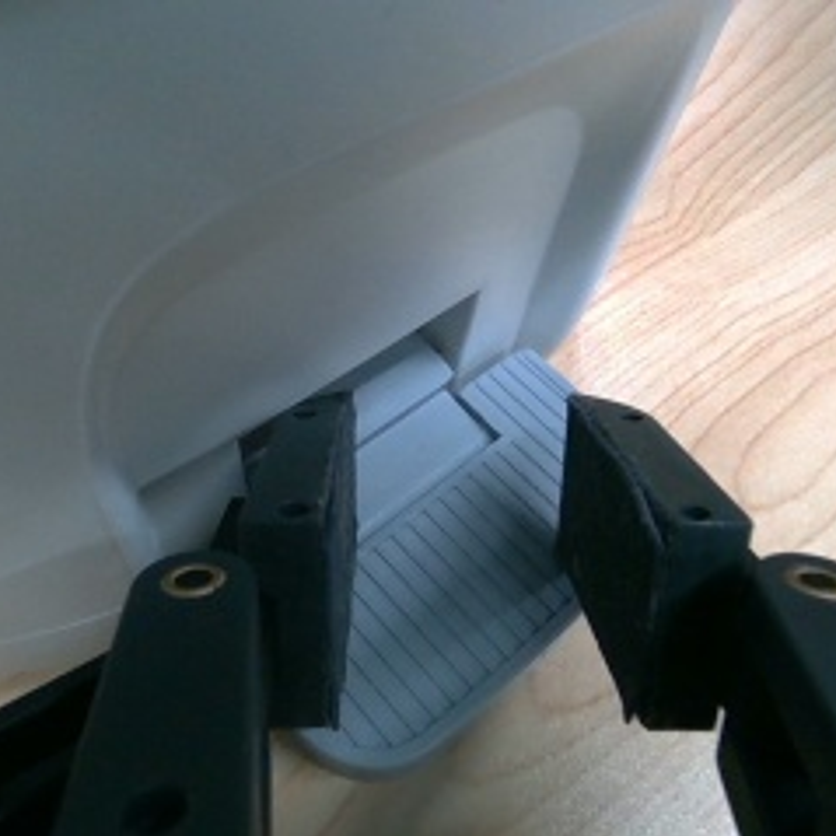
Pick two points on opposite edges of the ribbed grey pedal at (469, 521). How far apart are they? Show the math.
True size ≈ 5.7 cm
Endpoints: (421, 757), (502, 366)
Apparent size = √((502 − 421)² + (757 − 366)²) = 399 px
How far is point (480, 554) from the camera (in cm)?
9.9
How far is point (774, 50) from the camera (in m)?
0.21
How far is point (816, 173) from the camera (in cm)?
18.2
